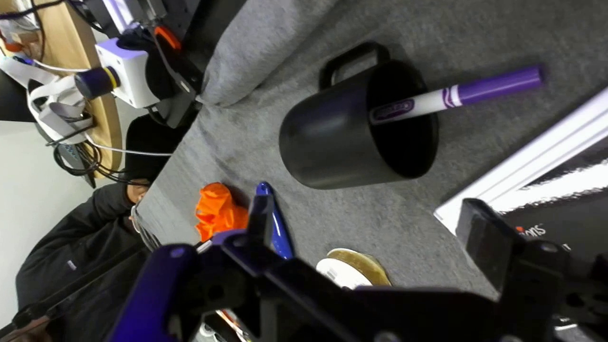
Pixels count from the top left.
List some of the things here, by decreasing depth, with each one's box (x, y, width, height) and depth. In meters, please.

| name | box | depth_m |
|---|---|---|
| white VR headset | [0, 58, 94, 86] | 0.737 |
| orange cloth | [195, 182, 53, 60] | 0.487 |
| black mug | [279, 42, 159, 147] | 0.242 |
| purple marker | [370, 66, 172, 59] | 0.234 |

